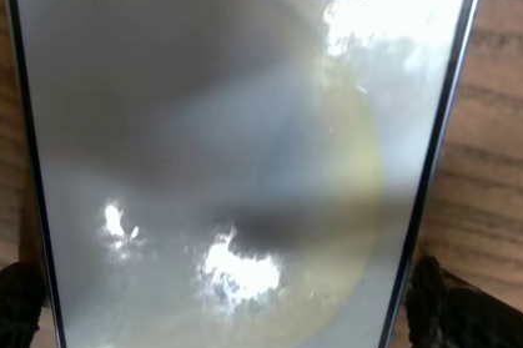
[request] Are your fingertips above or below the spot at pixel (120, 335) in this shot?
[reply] Above.
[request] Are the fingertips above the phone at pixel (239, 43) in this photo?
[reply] No.
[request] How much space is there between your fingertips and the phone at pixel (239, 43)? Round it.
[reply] About 0.06 m.
